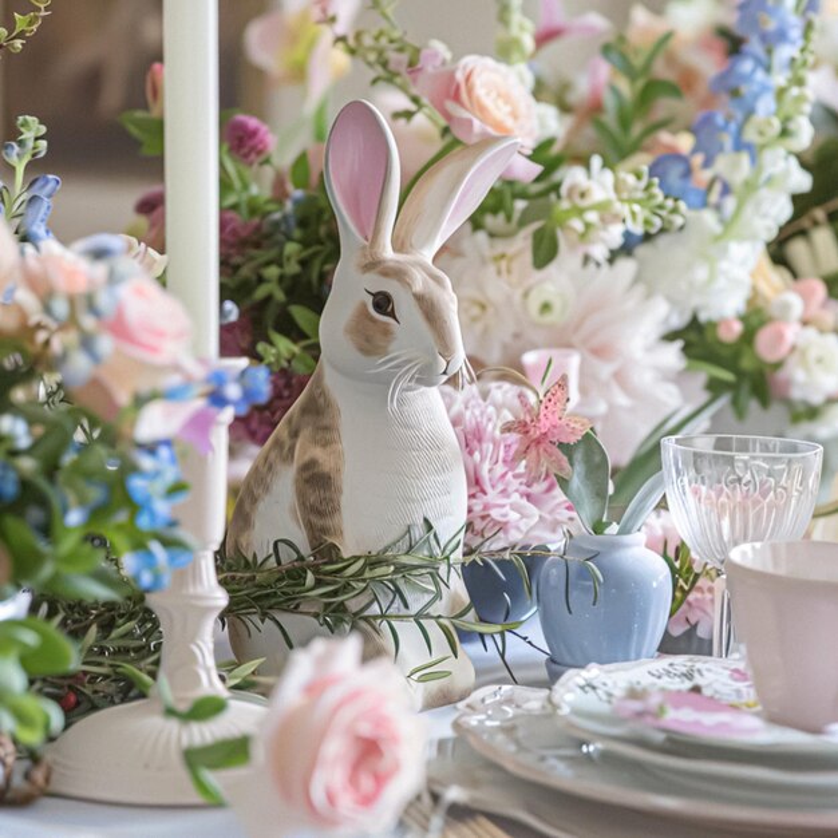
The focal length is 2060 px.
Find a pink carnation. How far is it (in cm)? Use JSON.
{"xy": [502, 474], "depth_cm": 112.7}
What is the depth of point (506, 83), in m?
1.350
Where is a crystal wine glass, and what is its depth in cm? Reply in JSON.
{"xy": [736, 498], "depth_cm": 106.4}
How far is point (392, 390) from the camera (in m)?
1.046
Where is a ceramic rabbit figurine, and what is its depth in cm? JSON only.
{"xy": [378, 384], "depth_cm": 104.9}
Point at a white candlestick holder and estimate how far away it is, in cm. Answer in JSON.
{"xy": [188, 669], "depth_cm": 93.9}
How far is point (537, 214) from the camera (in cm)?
147.6
